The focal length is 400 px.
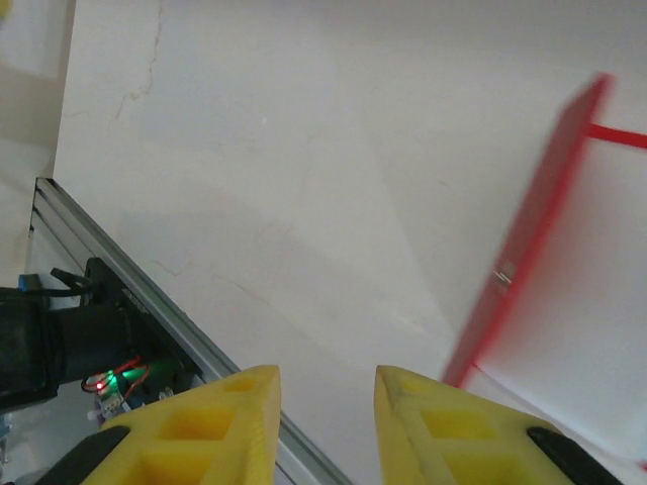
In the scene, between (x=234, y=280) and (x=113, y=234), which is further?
(x=113, y=234)

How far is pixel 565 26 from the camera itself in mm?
151

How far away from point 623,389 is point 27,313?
0.359 metres

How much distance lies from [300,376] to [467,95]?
0.179 metres

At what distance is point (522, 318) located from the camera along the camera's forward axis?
16.1 cm

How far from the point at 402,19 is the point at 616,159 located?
11.6 cm

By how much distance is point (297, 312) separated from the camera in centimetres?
24.2

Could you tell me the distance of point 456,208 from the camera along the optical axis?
0.179m

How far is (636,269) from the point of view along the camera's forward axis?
138mm

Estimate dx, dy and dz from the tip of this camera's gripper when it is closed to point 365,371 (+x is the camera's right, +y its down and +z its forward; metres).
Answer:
(0.022, 0.035, 0.118)

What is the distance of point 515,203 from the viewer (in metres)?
0.163

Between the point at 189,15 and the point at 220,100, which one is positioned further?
the point at 189,15

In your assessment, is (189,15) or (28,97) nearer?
(189,15)

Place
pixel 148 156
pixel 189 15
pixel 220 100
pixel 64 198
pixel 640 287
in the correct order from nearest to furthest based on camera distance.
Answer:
1. pixel 640 287
2. pixel 220 100
3. pixel 189 15
4. pixel 148 156
5. pixel 64 198

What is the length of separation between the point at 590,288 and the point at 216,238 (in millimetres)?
230

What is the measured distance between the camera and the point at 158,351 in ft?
1.086

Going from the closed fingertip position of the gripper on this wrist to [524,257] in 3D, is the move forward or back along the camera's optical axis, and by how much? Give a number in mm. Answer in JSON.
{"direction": "forward", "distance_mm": 67}

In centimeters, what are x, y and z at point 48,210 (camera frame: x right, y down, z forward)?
(-35.9, -4.2, 51.6)

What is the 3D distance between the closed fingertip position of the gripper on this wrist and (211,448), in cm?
3.9

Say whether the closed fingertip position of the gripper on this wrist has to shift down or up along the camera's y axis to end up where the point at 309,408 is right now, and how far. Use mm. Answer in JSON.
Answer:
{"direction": "down", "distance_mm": 66}

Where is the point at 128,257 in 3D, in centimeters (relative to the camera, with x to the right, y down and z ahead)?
(-18.8, 1.4, 38.6)

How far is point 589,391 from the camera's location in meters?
0.147

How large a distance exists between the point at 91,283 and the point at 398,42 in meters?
0.376

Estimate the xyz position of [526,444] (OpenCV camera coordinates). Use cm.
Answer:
(3.1, 3.1, 6.0)

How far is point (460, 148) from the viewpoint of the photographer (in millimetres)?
177

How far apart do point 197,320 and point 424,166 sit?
21.2 centimetres

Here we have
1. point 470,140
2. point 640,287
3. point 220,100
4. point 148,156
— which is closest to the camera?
point 640,287
